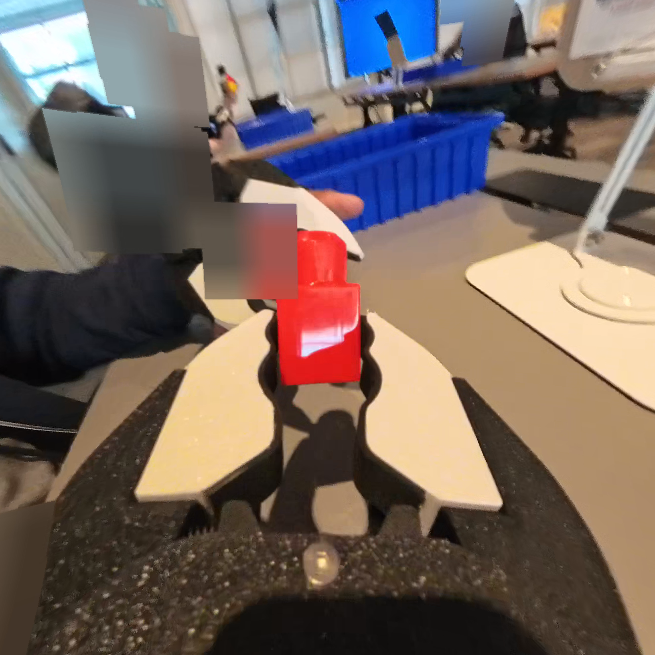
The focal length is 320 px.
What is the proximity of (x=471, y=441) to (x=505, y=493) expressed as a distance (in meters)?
0.013

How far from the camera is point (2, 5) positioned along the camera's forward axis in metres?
3.641

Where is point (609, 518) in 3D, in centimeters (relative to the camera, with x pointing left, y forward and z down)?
(-13.9, 16.2, 9.5)

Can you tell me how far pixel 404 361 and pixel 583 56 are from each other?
0.366 m

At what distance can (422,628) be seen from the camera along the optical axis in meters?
0.043

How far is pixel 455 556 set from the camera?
5.1 cm

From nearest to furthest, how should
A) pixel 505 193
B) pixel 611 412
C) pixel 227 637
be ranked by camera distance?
pixel 227 637 → pixel 611 412 → pixel 505 193

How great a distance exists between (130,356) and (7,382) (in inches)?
4.04

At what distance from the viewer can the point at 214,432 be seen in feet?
0.241

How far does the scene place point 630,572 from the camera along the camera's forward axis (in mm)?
144

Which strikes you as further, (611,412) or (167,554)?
(611,412)

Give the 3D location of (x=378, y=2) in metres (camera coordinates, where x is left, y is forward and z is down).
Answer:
(-0.715, 4.800, -4.674)

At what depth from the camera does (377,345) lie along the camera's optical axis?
108mm

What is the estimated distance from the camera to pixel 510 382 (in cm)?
23.8

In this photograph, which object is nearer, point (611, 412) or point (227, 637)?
point (227, 637)

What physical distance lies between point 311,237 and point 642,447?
0.718 ft

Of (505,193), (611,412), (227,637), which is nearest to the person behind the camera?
(227,637)

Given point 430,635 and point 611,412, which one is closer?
point 430,635

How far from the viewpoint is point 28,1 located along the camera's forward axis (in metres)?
3.813

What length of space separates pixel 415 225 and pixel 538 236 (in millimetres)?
165

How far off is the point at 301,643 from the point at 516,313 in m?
0.307

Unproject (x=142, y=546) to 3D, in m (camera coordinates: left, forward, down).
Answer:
(0.031, 0.053, 0.037)

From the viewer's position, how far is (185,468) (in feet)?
0.214
